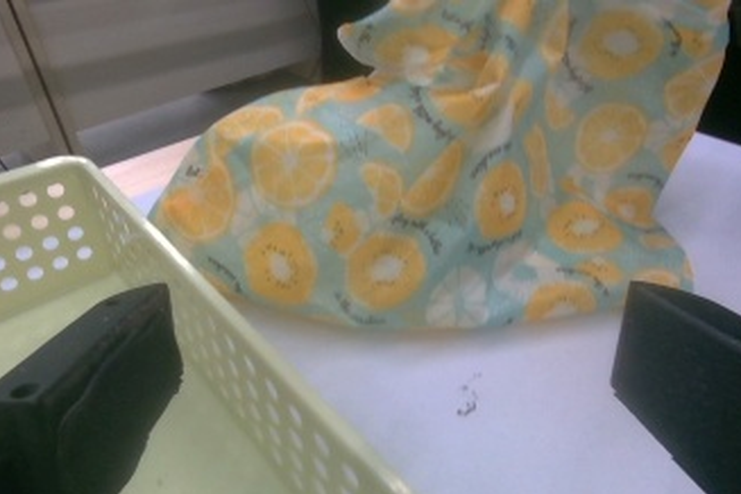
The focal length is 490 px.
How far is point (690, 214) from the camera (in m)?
0.391
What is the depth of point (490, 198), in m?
0.275
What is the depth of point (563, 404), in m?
0.255
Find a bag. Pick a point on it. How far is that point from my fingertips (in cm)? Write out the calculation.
Where the fingertips would meet: at (389, 304), depth ≈ 11.4 cm
Bag: at (456, 193), depth ≈ 27.0 cm
Forward = object depth - fingertip depth = 27.0 - 11.4 = 15.6 cm
Right of the fingertips ≈ 5.0 cm
Down from the fingertips ≈ -5.1 cm
Straight-line distance = sqrt(forward^2 + right^2 + down^2) = sqrt(15.6^2 + 5.0^2 + (-5.1)^2) = 17.2 cm
